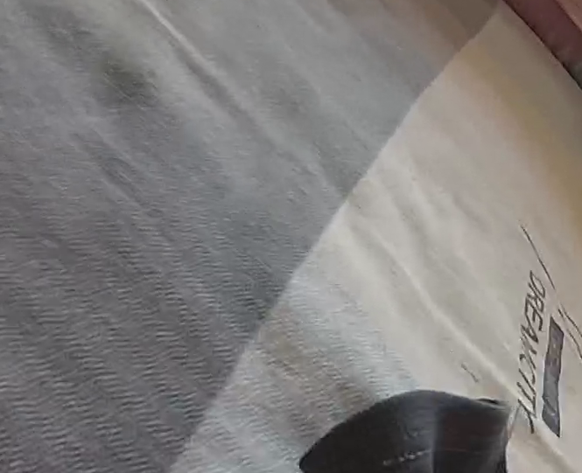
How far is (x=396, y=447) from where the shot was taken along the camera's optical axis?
123 millimetres

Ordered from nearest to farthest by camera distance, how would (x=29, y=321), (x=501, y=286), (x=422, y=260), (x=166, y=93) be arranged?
(x=29, y=321), (x=166, y=93), (x=422, y=260), (x=501, y=286)

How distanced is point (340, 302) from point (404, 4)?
0.948ft

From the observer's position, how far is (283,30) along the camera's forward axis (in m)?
0.268

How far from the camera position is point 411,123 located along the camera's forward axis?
0.302 metres

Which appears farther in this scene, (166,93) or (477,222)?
(477,222)

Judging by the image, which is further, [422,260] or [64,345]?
[422,260]

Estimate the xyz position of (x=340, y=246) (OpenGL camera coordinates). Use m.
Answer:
(0.015, -0.003, -0.203)

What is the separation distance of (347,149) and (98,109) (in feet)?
0.337

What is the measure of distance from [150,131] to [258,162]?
0.124 ft

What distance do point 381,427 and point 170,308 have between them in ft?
0.180

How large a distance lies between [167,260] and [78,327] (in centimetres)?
3.2

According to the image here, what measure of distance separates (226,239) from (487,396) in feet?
0.362

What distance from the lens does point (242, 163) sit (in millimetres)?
195

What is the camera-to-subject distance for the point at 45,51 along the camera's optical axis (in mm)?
168

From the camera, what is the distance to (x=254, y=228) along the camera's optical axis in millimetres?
182

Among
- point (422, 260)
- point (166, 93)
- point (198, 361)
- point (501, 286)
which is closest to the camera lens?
point (198, 361)

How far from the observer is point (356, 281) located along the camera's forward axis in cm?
19.9

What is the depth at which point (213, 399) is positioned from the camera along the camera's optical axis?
140 mm

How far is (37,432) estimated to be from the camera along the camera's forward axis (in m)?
0.111

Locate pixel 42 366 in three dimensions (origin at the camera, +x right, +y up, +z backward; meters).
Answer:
(-0.049, -0.023, -0.119)

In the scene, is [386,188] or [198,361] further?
[386,188]

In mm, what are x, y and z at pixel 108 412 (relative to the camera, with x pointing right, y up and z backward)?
(-37, -33, -123)
